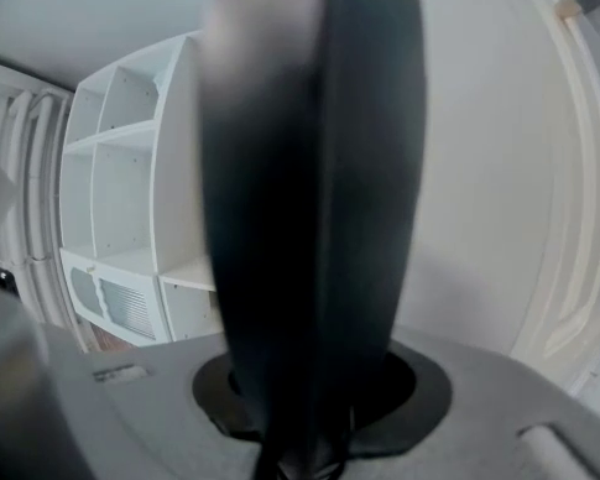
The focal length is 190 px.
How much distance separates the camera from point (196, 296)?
65.0 cm

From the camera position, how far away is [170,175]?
48.8 cm

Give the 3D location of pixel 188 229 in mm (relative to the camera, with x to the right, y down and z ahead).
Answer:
(-389, -31, 618)

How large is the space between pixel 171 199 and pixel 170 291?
0.270m

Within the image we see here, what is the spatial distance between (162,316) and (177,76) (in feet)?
2.306

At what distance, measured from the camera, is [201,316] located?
0.680m

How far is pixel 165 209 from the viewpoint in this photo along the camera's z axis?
49.1cm

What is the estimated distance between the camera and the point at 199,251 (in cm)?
69.8

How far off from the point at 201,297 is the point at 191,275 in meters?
0.213

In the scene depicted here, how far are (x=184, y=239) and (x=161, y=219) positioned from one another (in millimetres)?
133

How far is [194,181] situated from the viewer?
614 millimetres

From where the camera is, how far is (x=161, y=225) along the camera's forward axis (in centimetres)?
48.6

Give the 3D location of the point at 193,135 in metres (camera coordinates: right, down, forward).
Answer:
(-0.372, -0.344, 0.549)

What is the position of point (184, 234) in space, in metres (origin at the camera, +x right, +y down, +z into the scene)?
(-0.392, -0.014, 0.600)

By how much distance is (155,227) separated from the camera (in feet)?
1.517

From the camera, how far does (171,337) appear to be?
520 millimetres
